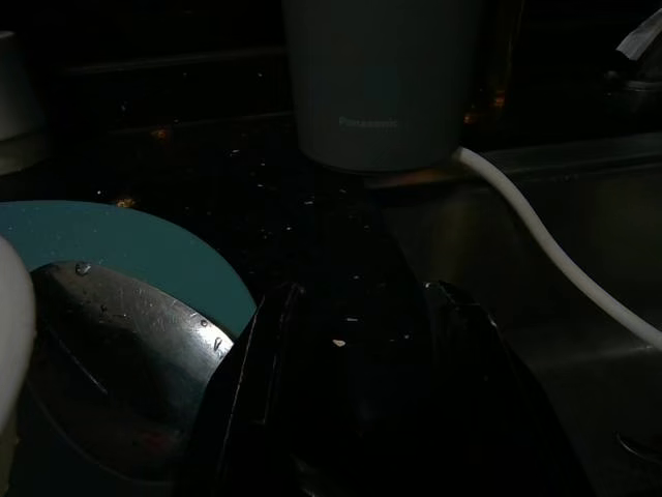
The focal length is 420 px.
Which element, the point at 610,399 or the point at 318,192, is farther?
the point at 610,399

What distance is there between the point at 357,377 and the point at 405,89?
171 millimetres

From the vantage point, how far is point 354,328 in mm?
157

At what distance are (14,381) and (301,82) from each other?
0.699ft

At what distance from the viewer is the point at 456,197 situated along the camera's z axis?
30.5 centimetres

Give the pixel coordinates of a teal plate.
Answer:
(134,259)

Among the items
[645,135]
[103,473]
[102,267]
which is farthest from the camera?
[645,135]

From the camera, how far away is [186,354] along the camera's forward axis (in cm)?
10.8

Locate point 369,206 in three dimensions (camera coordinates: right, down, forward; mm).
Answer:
(19, -21, 240)

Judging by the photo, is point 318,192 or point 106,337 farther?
point 318,192

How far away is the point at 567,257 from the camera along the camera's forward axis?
316 millimetres

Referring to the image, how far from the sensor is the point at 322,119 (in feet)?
0.832

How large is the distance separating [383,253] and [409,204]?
0.353ft

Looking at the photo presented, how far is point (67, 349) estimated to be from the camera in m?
0.101

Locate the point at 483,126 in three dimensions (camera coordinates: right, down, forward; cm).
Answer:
(11.5, -9.2, 33.0)

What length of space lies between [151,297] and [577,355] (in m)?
0.409

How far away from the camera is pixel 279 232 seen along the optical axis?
214mm

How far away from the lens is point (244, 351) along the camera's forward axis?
2.98 inches
